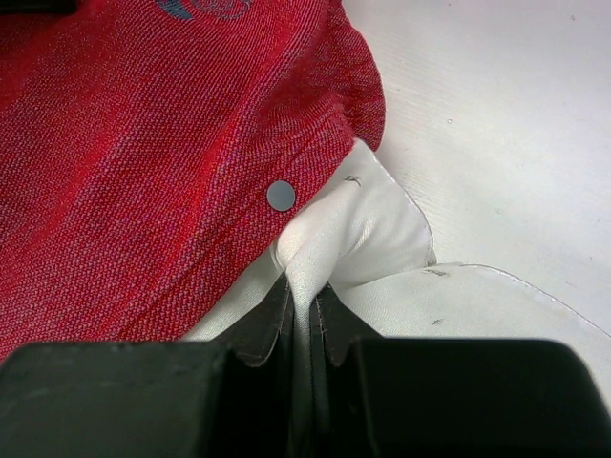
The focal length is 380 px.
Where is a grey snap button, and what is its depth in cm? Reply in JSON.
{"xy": [282, 196], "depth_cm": 13.9}
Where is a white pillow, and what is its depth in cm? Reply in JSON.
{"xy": [382, 224], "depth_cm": 15.4}
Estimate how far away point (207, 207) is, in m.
0.13
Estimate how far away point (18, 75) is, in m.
0.16
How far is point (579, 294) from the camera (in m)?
0.25
